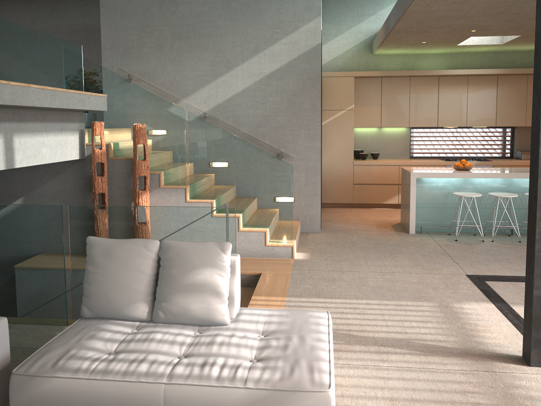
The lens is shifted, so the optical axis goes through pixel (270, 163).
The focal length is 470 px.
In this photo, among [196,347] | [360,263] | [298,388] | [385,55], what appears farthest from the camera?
[385,55]

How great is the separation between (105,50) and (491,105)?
22.4ft

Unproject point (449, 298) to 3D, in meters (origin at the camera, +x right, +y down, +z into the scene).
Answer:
(1.64, 1.23, 4.28)

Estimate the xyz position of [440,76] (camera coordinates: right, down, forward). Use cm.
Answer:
(319, -163, 874)

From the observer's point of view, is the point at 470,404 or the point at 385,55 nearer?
the point at 470,404

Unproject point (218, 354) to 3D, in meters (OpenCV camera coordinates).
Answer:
(-0.27, 1.00, 2.44)

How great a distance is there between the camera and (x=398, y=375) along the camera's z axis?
298 centimetres

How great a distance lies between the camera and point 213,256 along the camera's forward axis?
2.86m

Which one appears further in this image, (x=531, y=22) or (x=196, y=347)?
(x=531, y=22)

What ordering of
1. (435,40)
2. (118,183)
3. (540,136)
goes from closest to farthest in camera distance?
(540,136)
(118,183)
(435,40)

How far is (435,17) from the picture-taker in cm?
597

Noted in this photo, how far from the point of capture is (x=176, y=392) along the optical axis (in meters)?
2.18

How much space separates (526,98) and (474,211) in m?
3.12

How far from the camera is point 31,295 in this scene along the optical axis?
375 cm

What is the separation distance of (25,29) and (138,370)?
3559 mm

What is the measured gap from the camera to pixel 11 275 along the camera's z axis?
3.76m

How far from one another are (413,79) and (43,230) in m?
7.11

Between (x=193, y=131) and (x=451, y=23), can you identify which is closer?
(x=193, y=131)

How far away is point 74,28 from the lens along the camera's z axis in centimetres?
985

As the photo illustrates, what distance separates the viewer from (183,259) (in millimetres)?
2869

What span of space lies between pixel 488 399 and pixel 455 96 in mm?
6926

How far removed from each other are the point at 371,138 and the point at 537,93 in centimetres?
637

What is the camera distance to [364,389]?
2.81 m
